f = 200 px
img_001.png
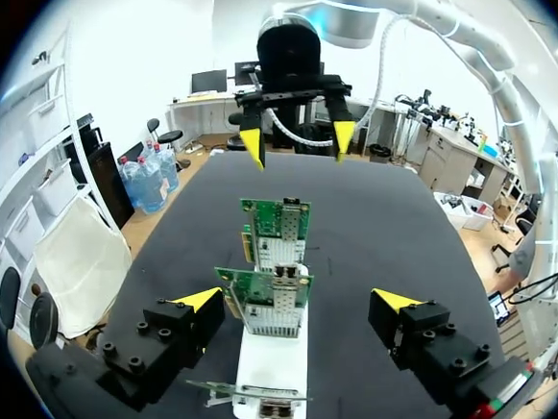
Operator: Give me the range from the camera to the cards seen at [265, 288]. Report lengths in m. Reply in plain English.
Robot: In this image, the depth of the cards seen at [265, 288] is roughly 0.13 meters.
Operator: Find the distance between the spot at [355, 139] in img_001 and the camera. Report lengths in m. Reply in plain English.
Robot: The spot at [355, 139] in img_001 appears at a camera distance of 2.58 meters.
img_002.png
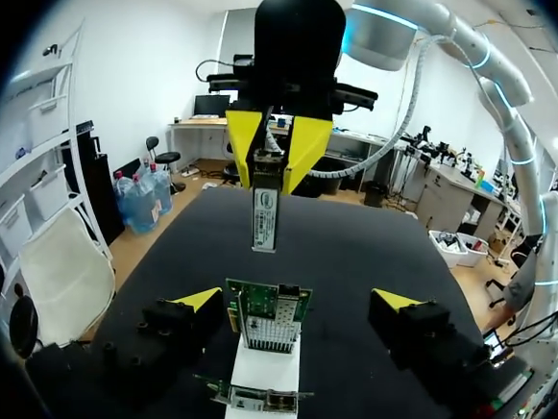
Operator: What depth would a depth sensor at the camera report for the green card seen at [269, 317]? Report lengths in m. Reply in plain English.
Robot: The green card seen at [269, 317] appears at a camera distance of 0.16 meters.
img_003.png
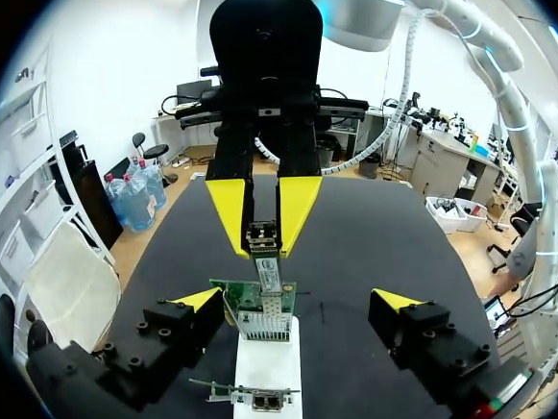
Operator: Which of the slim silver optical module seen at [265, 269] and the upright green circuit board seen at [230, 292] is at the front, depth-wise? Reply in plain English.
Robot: Checking the slim silver optical module seen at [265, 269] against the upright green circuit board seen at [230, 292], the one with less depth is the slim silver optical module.
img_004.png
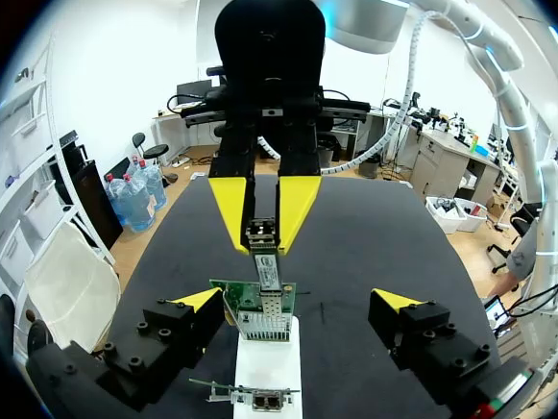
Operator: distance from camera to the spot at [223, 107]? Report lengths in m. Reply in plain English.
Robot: In camera coordinates, the spot at [223, 107] has a depth of 0.14 meters.
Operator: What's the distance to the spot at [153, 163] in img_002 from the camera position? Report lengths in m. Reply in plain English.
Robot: The z-distance from the camera to the spot at [153, 163] in img_002 is 1.58 meters.
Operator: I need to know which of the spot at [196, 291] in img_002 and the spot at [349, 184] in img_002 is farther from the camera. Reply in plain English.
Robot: As for the spot at [196, 291] in img_002 and the spot at [349, 184] in img_002, the farther away is the spot at [349, 184] in img_002.
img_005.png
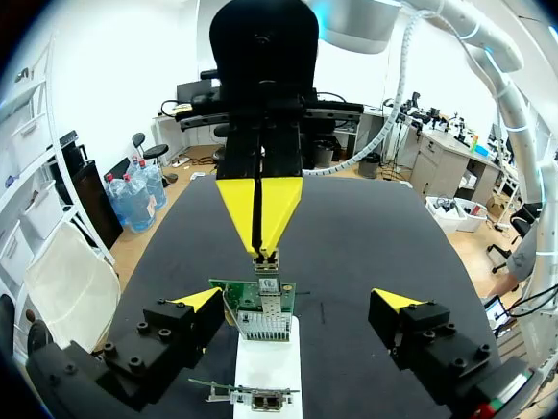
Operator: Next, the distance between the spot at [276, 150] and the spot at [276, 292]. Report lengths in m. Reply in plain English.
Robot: The distance from the spot at [276, 150] to the spot at [276, 292] is 0.09 meters.
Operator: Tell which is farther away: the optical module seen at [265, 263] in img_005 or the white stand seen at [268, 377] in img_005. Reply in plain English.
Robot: Ranking the optical module seen at [265, 263] in img_005 and the white stand seen at [268, 377] in img_005 by depth, the farther comes out as the white stand.
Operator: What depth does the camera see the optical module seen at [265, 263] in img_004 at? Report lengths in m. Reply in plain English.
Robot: The optical module seen at [265, 263] in img_004 lies at roughly 0.12 meters from the camera.
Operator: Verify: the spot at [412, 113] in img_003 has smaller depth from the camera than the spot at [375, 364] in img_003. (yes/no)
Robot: No
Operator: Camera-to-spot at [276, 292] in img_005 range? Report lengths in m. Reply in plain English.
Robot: The spot at [276, 292] in img_005 lies at roughly 0.13 meters from the camera.
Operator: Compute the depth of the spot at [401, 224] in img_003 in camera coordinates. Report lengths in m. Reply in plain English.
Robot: The distance between the lens and the spot at [401, 224] in img_003 is 0.41 meters.
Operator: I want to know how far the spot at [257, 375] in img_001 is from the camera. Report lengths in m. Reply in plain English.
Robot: By my estimate, the spot at [257, 375] in img_001 is 0.17 meters from the camera.
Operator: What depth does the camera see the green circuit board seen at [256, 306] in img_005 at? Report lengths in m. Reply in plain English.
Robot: By my estimate, the green circuit board seen at [256, 306] in img_005 is 0.16 meters from the camera.
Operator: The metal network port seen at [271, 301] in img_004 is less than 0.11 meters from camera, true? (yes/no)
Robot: No
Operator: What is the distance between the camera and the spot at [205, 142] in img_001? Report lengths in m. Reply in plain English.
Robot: The spot at [205, 142] in img_001 has a depth from the camera of 2.81 meters.
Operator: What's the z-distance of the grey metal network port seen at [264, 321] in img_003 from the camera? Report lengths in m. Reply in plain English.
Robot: Measured from the camera, the grey metal network port seen at [264, 321] in img_003 is 0.17 meters away.
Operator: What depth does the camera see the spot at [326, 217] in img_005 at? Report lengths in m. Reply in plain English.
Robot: Measured from the camera, the spot at [326, 217] in img_005 is 0.43 meters away.
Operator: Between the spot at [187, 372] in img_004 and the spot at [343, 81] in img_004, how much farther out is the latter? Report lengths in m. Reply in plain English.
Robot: The range offset of the spot at [343, 81] in img_004 beyond the spot at [187, 372] in img_004 is 2.05 meters.
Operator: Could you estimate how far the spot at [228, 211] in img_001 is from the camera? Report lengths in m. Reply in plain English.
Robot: The distance from the camera to the spot at [228, 211] in img_001 is 0.40 meters.
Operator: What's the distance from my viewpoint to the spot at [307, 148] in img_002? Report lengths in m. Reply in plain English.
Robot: The z-distance from the camera to the spot at [307, 148] in img_002 is 0.12 meters.
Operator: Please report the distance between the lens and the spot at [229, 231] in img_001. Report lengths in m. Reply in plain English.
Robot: In camera coordinates, the spot at [229, 231] in img_001 has a depth of 0.36 meters.
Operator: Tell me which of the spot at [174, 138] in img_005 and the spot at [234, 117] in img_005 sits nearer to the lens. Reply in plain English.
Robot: Between the spot at [174, 138] in img_005 and the spot at [234, 117] in img_005, the one more in the foreground is the spot at [234, 117] in img_005.
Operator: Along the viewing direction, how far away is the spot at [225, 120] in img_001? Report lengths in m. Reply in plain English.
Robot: The spot at [225, 120] in img_001 appears at a camera distance of 2.92 meters.
